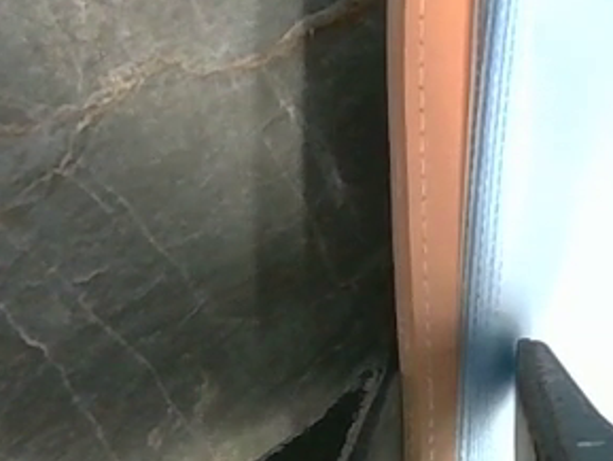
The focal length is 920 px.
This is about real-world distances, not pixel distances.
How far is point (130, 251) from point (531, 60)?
0.198ft

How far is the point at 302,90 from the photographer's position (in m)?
0.127

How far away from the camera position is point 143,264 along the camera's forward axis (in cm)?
12.4

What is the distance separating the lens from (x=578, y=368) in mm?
159

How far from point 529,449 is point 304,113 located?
0.178 ft

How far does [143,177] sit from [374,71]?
0.036 metres

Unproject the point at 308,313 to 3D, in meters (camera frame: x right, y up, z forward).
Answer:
(0.001, -0.012, 0.140)

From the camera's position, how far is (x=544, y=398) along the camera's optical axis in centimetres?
11.1

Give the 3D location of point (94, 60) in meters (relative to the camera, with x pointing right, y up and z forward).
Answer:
(-0.024, 0.020, 0.112)

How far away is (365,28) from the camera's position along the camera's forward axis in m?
0.128

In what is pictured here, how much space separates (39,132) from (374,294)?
5.7 centimetres

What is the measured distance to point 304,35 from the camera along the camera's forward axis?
0.406ft

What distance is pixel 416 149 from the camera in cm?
12.5

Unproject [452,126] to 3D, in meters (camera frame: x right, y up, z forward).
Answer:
(0.021, 0.014, 0.127)

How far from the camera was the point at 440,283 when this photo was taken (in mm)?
135

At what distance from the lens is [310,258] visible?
136 mm

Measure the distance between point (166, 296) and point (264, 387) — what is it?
0.023 meters
